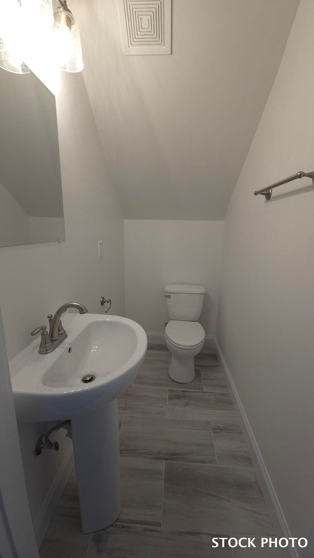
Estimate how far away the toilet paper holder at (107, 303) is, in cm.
156.1
